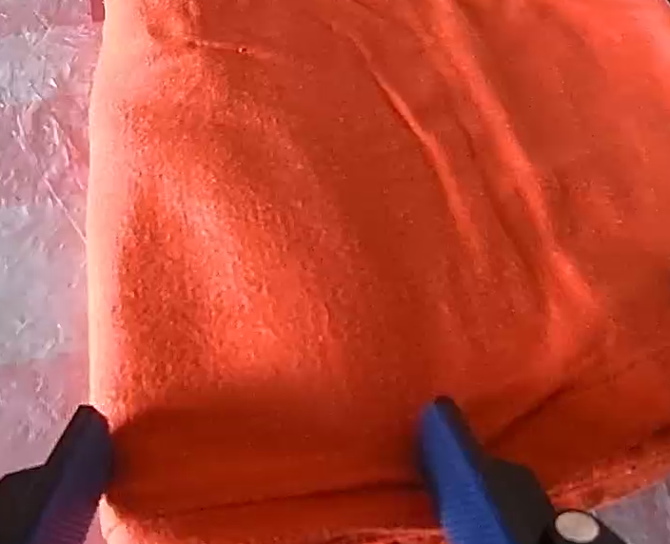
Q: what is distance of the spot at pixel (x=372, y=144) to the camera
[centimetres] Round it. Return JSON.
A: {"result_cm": 17}
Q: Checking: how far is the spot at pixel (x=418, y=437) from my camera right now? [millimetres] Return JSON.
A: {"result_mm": 120}
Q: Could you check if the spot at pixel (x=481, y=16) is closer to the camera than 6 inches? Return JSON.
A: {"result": false}
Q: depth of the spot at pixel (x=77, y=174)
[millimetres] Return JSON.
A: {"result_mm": 176}
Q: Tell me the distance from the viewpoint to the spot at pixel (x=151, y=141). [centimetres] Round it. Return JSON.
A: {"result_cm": 15}
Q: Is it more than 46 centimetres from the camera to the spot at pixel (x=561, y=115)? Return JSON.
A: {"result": false}
